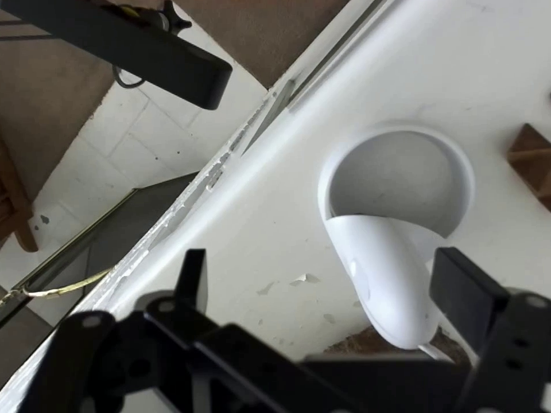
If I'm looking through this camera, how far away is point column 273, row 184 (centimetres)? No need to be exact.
I'd say 29 cm.
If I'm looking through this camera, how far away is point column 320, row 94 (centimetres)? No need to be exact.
I'd say 27 cm.
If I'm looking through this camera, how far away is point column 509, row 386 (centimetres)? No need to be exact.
I'd say 8 cm.
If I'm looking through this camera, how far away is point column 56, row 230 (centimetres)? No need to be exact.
I'd say 186 cm.
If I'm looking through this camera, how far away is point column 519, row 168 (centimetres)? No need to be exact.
I'd say 27 cm.
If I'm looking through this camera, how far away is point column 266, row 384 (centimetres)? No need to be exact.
I'd say 8 cm.
